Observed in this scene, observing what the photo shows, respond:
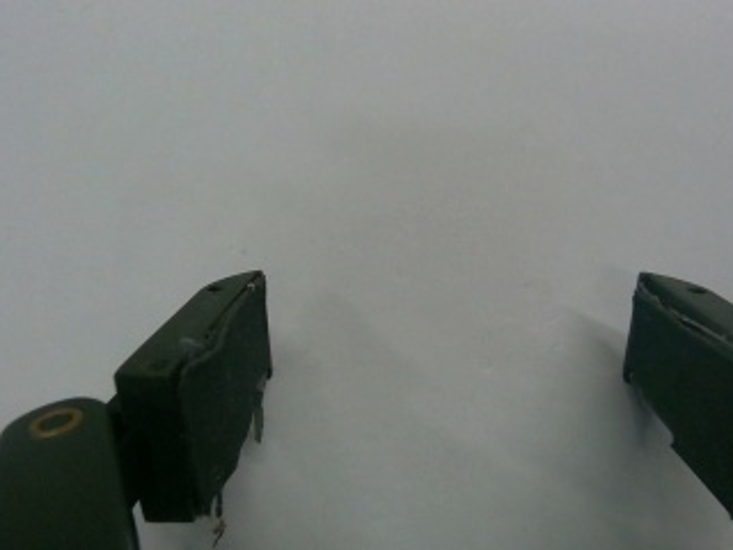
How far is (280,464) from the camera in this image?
0.10 m

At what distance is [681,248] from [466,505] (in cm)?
8.2

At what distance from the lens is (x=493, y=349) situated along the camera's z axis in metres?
0.11

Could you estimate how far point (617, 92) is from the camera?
0.472ft

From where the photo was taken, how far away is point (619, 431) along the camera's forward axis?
100 mm

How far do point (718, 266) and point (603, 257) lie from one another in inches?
1.12

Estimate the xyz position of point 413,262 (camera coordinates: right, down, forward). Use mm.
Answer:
(12, -3, 120)

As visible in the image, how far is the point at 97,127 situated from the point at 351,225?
8.2 centimetres

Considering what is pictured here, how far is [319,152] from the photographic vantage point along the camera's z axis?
138mm

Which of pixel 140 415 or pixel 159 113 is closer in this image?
pixel 140 415

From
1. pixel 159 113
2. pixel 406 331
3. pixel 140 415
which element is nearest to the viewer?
pixel 140 415

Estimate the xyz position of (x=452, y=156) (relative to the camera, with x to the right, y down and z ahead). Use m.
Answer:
(0.024, -0.032, 0.134)

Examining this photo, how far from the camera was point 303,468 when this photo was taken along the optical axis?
0.10 m

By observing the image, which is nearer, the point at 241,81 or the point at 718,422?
the point at 718,422

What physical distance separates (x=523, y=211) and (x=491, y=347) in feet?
0.12

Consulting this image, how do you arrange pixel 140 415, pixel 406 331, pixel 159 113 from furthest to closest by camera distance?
pixel 159 113, pixel 406 331, pixel 140 415

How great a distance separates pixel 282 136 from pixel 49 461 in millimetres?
104

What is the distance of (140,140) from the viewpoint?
0.14 m

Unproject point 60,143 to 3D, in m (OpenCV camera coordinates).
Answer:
(-0.084, -0.037, 0.144)

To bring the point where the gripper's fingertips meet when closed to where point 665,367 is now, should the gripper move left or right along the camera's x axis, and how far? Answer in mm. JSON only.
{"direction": "right", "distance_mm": 31}

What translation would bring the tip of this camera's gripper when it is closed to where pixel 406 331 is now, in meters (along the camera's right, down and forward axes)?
(-0.009, 0.006, 0.000)

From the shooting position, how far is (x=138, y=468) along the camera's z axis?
6.5 centimetres

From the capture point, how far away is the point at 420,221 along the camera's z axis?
0.411ft

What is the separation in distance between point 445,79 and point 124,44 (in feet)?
0.34

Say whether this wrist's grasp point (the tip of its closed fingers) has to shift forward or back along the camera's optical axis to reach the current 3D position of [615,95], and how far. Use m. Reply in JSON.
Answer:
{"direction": "forward", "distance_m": 0.032}

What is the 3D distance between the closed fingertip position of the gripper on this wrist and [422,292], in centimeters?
0.7
